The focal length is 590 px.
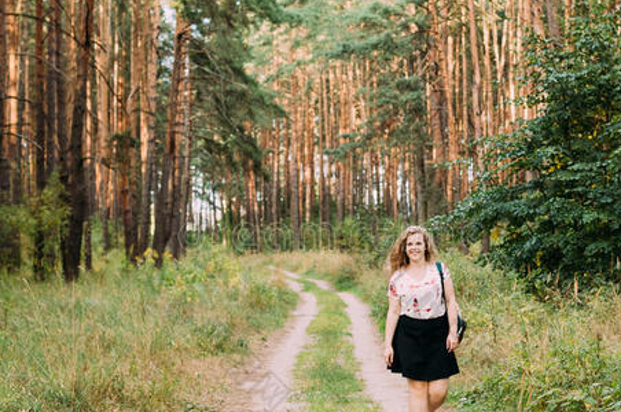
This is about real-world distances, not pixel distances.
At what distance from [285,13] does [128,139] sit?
30.6ft

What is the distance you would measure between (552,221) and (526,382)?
4.07m

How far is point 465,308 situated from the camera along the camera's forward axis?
1042cm

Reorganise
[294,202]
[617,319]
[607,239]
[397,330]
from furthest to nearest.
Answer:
[294,202] > [607,239] > [617,319] > [397,330]

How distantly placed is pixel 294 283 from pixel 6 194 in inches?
481

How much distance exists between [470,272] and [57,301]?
8.80m

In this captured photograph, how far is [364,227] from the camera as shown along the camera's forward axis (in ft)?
114

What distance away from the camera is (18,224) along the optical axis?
14465 millimetres

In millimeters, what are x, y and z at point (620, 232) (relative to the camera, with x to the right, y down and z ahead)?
(4577, 395, 8429)

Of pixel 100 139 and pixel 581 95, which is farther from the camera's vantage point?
pixel 100 139

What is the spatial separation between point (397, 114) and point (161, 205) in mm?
12144

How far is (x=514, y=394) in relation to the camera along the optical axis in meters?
5.87

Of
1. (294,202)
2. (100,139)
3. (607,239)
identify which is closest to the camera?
(607,239)

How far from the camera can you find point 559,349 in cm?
550

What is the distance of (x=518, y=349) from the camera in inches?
254

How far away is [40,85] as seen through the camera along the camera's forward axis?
50.4 ft

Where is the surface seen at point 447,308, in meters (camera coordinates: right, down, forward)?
(1.24, 0.93, 5.26)

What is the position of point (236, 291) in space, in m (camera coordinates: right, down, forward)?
(-1.80, 2.12, 14.57)

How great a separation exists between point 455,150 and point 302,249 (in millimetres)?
18479

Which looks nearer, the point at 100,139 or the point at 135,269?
the point at 135,269

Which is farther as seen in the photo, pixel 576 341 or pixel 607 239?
pixel 607 239

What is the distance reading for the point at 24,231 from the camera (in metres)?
14.6

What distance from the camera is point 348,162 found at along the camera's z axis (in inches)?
1690
